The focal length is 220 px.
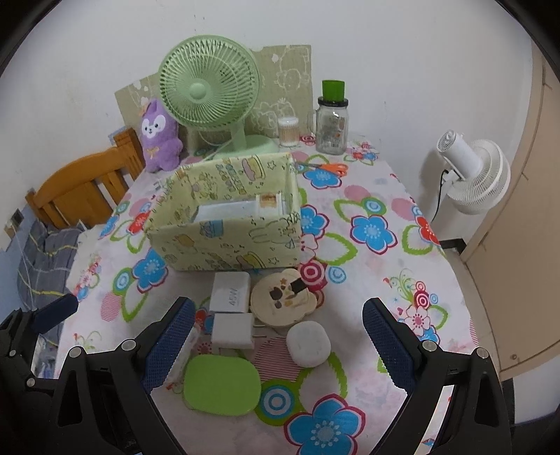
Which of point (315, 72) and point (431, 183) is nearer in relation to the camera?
point (315, 72)

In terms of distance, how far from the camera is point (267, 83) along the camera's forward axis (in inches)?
18.73

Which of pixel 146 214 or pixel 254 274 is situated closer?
pixel 254 274

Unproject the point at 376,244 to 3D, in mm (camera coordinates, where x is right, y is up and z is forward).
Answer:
(152, -7, 313)

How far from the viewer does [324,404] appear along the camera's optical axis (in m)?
0.180

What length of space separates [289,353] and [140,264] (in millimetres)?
294

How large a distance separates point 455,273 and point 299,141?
1233mm

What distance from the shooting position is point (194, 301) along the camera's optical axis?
27.8 centimetres

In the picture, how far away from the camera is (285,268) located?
11.76 inches

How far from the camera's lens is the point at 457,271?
1001 mm

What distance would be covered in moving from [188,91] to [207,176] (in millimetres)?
175

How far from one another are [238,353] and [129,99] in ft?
2.416

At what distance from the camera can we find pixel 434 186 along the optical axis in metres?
0.738

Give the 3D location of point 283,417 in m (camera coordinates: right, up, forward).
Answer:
(0.005, -0.191, 0.174)

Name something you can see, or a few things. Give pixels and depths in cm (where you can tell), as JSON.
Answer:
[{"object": "green flat case", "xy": [222, 383], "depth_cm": 19.7}, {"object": "smaller white plug block", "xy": [233, 331], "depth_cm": 22.2}, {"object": "yellow cartoon-print box", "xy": [228, 242], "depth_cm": 24.8}, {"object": "round beige mirror case", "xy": [284, 303]}, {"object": "white floor fan", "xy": [469, 175]}, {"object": "white rounded case", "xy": [308, 345], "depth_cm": 21.3}]

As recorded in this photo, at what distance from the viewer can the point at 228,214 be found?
1.222 feet

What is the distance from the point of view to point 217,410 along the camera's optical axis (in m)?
0.175

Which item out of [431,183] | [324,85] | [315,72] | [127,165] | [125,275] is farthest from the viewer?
[431,183]
